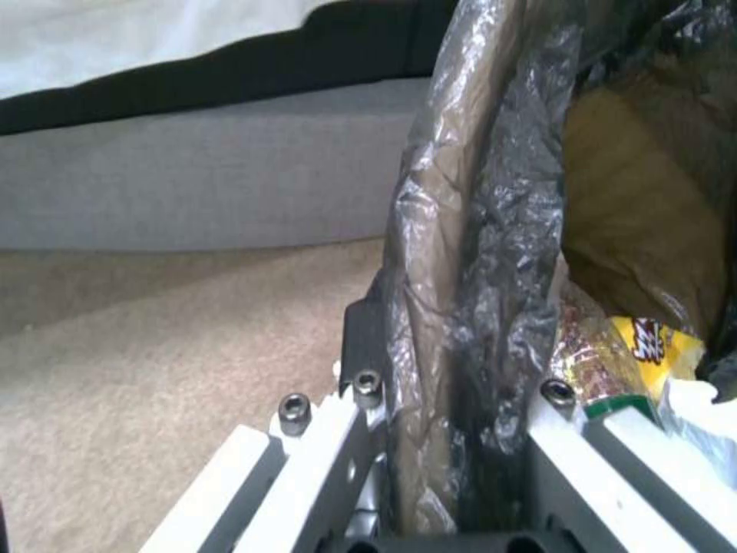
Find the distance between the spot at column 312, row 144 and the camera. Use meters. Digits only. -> 0.441
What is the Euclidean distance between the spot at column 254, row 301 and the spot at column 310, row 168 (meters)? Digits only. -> 0.150
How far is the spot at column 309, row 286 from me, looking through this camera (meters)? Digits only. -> 0.498
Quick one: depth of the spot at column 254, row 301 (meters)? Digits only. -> 0.493
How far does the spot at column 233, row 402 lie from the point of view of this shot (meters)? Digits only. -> 0.439
